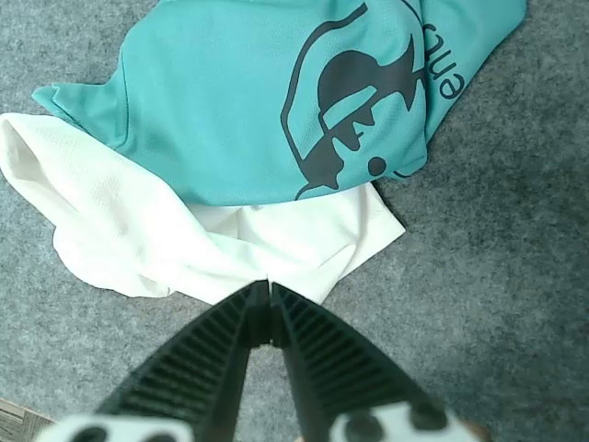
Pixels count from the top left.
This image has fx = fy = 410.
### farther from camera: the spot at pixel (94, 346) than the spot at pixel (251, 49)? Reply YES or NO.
YES

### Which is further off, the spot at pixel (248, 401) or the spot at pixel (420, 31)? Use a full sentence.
For the spot at pixel (248, 401) versus the spot at pixel (420, 31), the deeper object is the spot at pixel (248, 401).

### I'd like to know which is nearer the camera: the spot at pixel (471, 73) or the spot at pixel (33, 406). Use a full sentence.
Measured from the camera, the closer of the spot at pixel (471, 73) and the spot at pixel (33, 406) is the spot at pixel (471, 73).

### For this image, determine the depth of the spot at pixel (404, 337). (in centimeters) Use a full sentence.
From the lens, the spot at pixel (404, 337) is about 24.3 centimeters away.

